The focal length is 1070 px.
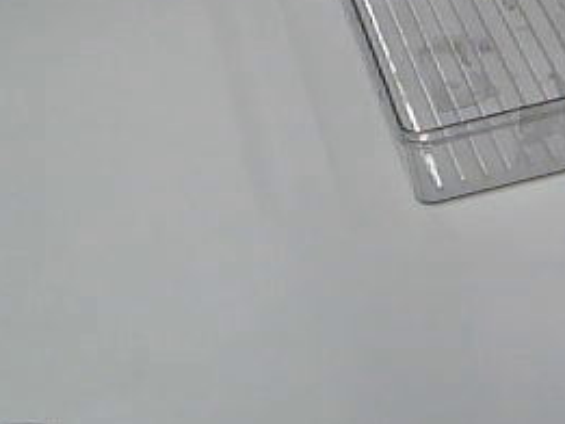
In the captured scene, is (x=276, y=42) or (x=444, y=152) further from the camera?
(x=276, y=42)

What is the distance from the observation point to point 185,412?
41.8 centimetres

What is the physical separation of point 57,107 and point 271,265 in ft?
0.504

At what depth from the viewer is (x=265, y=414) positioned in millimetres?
412

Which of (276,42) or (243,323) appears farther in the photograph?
(276,42)

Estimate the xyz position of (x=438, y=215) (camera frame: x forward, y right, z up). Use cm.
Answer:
(46.4, 6.8, -0.1)

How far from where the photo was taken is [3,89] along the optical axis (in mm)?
559

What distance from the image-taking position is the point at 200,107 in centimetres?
53.2

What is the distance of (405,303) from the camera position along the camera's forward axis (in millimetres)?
436

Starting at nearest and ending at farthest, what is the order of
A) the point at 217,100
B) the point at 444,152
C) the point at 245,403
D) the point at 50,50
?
the point at 245,403
the point at 444,152
the point at 217,100
the point at 50,50

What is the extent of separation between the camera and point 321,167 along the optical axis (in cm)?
49.4

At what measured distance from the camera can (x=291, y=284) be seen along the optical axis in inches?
17.78

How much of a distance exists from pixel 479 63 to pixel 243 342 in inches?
7.56

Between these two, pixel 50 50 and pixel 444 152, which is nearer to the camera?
pixel 444 152

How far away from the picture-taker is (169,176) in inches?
19.82

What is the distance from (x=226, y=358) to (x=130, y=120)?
152mm

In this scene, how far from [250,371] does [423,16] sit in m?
0.226

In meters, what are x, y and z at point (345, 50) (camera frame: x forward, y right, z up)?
(0.545, 0.032, 0.082)

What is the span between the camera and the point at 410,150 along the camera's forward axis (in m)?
0.448

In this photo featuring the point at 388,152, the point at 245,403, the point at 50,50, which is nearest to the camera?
the point at 245,403

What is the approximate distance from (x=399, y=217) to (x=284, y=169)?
62 mm

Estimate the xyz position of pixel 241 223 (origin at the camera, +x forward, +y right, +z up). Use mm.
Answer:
(478, -18, -5)

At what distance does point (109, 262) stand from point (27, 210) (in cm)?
5.3
